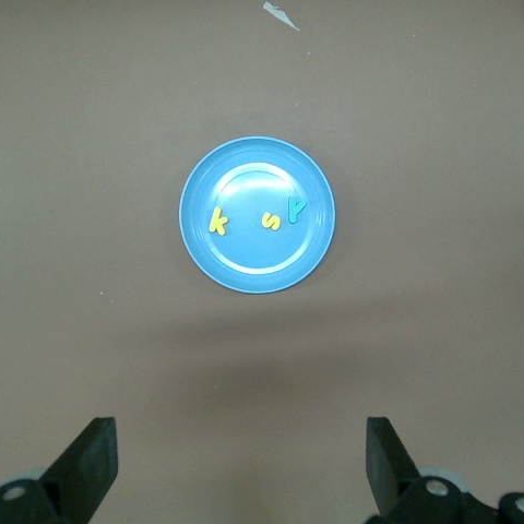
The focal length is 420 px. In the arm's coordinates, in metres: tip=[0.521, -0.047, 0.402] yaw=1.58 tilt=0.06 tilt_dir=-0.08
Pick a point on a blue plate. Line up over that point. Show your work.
Blue plate: at (257, 260)
Spot straight below the gripper: (263, 270)
Offset right in the picture ≈ -0.008 m
Offset up in the picture ≈ 0.012 m
Picture right, in the arm's axes = (cos(yaw), sin(yaw)) = (cos(1.58), sin(1.58)) = (-0.009, 1.000)
Picture up, in the arm's axes = (-sin(yaw), cos(yaw)) = (-1.000, -0.009)
Move = offset right * picture right + offset up * picture up = -0.008 * (-0.009, 1.000) + 0.012 * (-1.000, -0.009) = (-0.012, -0.008) m
Goal = tip + move = (0.521, -0.047) + (-0.012, -0.008) = (0.509, -0.055) m
Length of the move = sqrt((-0.012)^2 + (-0.008)^2) = 0.014 m
Lined up before the move (within 0.02 m)? 0.014 < 0.02, so yes
